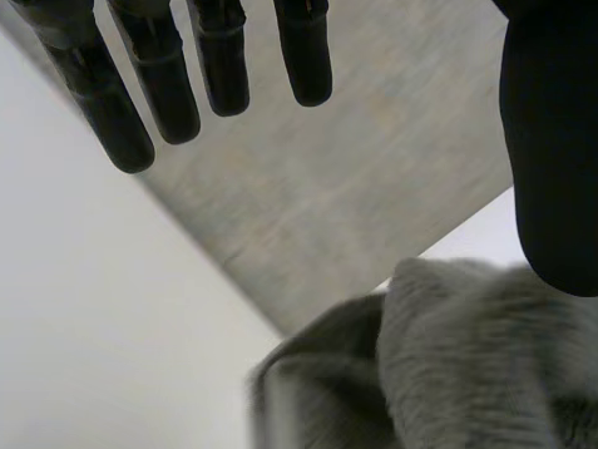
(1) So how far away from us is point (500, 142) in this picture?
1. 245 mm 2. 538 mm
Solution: 2
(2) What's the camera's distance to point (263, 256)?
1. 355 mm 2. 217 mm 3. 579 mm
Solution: 3
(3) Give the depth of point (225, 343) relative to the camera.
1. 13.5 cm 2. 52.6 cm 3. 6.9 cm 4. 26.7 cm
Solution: 2
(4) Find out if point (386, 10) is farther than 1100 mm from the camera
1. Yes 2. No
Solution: 2
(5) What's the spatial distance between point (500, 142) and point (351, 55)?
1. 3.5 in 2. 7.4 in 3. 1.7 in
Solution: 2
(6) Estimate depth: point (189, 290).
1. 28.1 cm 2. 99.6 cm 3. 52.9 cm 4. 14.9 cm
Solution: 3
